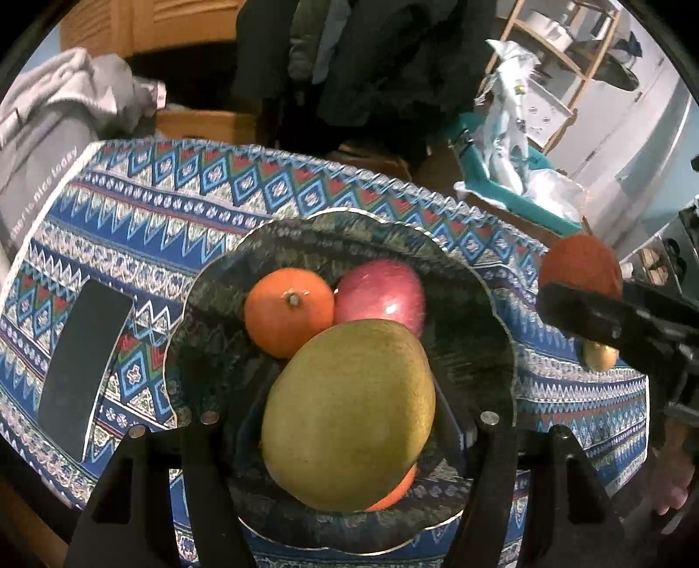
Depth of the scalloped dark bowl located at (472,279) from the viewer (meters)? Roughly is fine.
Its depth is about 0.20 m.
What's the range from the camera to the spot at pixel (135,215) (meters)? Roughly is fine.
Roughly 0.20 m.
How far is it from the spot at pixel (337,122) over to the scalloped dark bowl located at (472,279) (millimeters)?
That's roughly 370 mm.
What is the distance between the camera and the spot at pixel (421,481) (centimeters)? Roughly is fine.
Its depth is about 17 cm.
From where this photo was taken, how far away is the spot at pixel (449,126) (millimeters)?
462 mm from the camera.
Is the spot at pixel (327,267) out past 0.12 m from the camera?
Yep
